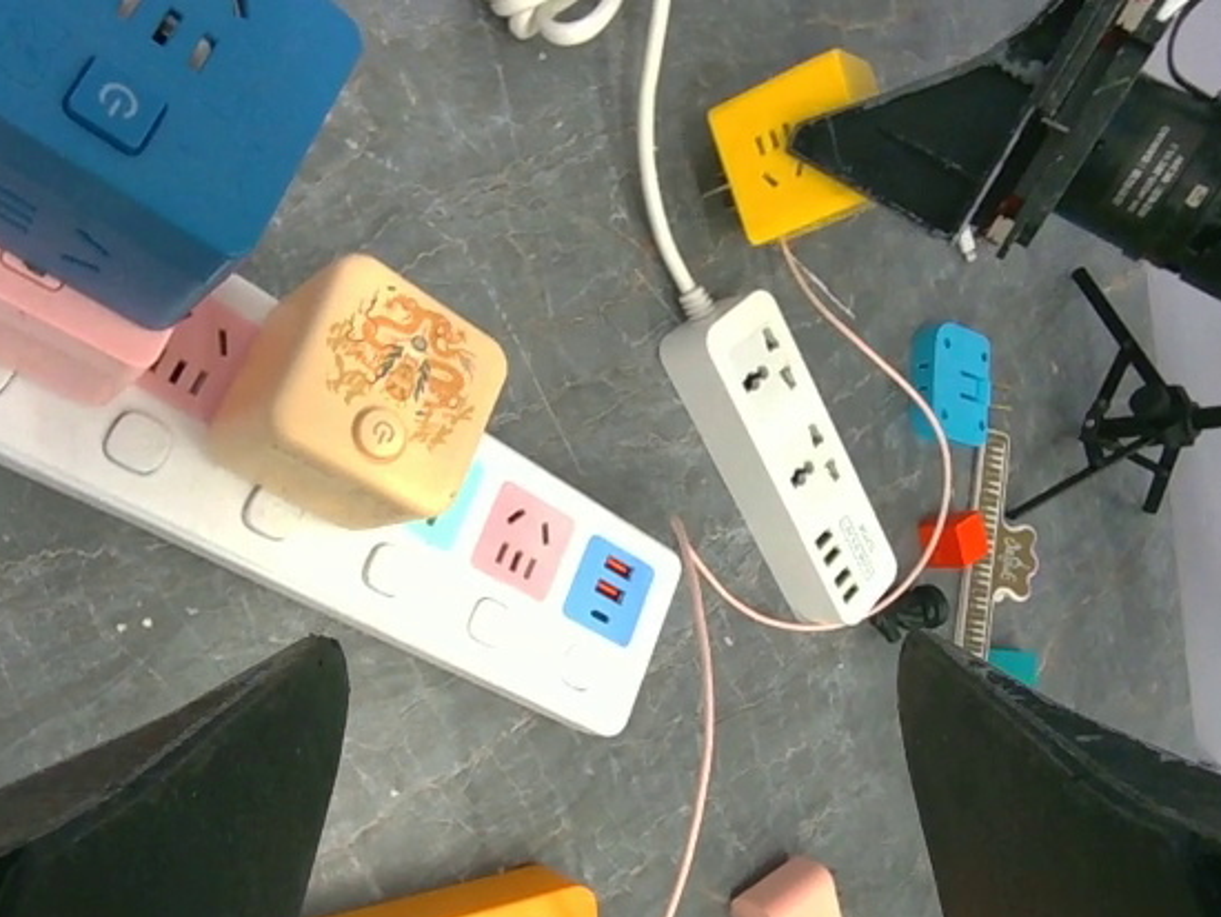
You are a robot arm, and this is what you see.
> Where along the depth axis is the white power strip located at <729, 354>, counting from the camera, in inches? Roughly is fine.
I'd estimate 16 inches.
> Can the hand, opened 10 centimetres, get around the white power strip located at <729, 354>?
Yes
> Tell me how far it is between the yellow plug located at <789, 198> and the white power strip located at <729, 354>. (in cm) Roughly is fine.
They're about 7 centimetres apart.
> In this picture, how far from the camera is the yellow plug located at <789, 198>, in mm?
Looks like 400 millimetres.
